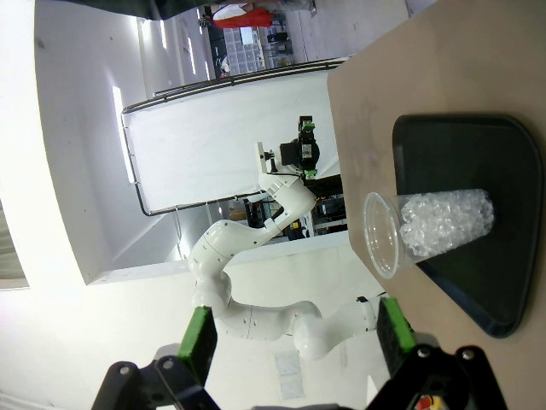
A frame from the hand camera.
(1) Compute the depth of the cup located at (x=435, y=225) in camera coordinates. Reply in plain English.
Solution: The cup located at (x=435, y=225) has a depth from the camera of 0.28 m.
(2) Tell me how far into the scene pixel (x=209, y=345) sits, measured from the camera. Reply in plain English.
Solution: The depth at pixel (x=209, y=345) is 0.12 m.
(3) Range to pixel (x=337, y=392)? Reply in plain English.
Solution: The depth at pixel (x=337, y=392) is 2.35 m.
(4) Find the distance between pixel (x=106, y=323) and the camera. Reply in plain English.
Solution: Pixel (x=106, y=323) has a depth from the camera of 2.16 m.
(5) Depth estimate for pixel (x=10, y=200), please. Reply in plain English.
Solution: The range from the camera to pixel (x=10, y=200) is 1.90 m.
